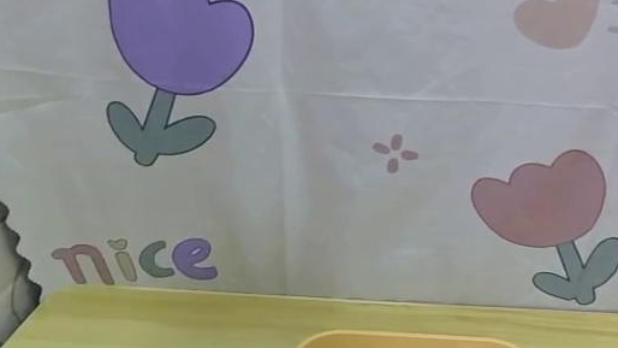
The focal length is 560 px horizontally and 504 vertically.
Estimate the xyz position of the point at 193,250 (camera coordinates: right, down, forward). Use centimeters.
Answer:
(-14.4, 10.6, 70.3)

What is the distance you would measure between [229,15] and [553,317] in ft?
1.75

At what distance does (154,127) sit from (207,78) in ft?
0.29

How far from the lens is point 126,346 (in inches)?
25.03

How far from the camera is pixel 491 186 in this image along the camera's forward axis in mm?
623

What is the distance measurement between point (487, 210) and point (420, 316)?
6.34 inches

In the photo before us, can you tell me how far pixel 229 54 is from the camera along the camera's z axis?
580mm

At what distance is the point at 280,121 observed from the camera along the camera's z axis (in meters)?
0.62

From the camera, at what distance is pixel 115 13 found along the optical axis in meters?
0.58

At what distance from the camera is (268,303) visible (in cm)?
69.3

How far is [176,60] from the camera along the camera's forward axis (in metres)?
0.59

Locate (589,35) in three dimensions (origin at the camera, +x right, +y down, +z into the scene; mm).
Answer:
(276, -151, 544)

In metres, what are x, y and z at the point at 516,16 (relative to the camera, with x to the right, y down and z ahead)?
(0.202, -0.169, 0.545)

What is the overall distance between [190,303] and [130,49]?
33.6 cm

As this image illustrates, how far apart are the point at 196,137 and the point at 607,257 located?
0.51m

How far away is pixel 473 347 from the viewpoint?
0.55 metres

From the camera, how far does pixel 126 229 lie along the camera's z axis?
0.70 m
